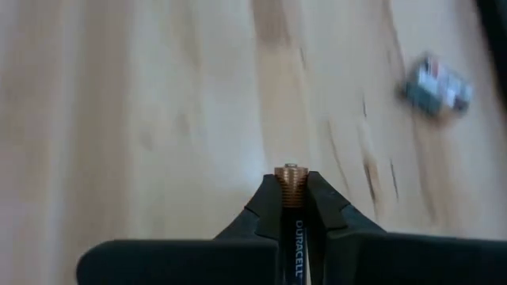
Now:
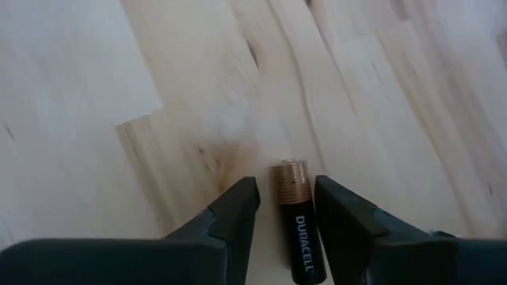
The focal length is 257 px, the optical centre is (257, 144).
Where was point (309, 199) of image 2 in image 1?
moved
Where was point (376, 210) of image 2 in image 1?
on the gripper
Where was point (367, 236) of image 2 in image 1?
on the gripper
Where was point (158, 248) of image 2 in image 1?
on the gripper
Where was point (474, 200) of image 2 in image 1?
out of view
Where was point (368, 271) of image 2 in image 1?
on the gripper
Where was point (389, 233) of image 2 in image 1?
on the gripper
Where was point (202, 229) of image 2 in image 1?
on the gripper
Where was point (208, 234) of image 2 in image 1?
on the gripper
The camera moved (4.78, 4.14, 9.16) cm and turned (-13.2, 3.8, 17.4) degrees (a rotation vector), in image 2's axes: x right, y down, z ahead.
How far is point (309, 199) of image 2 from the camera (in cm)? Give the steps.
Match in image 1: it moved, so can't triangulate
Depth by eye ≈ 9.1 cm
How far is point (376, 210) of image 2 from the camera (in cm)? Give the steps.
Match in image 1: it moves with the camera, so can't triangulate
Depth by eye ≈ 7.2 cm
